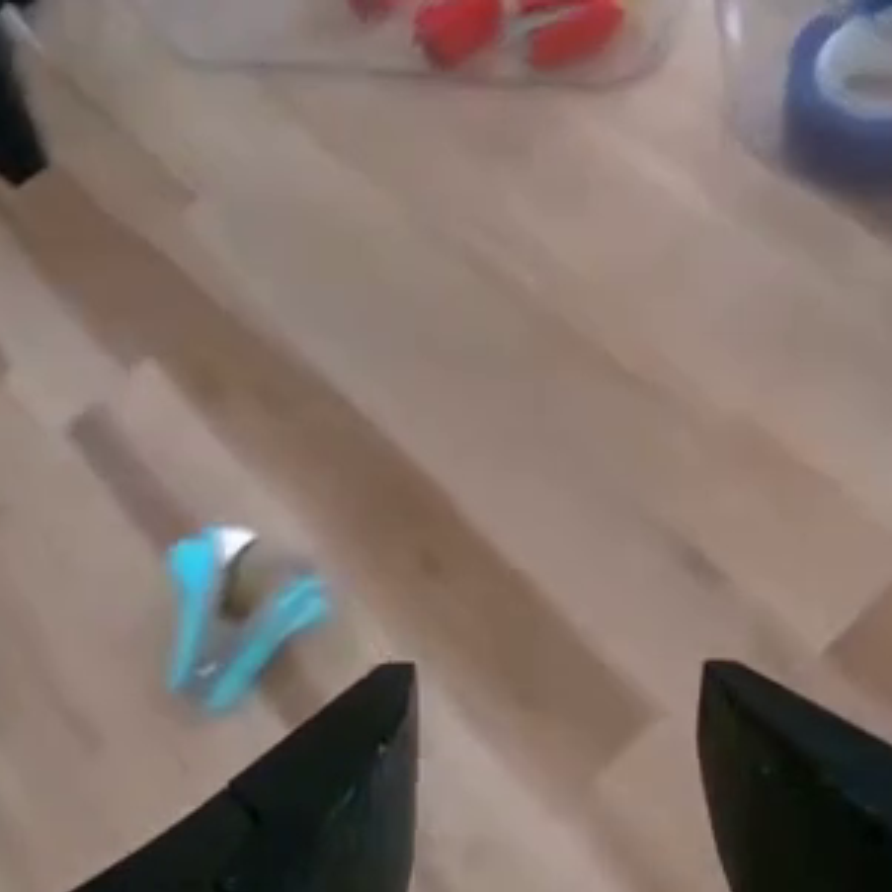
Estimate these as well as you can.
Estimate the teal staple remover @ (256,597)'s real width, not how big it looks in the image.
4.9 centimeters

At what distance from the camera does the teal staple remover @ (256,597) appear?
32.4 centimeters

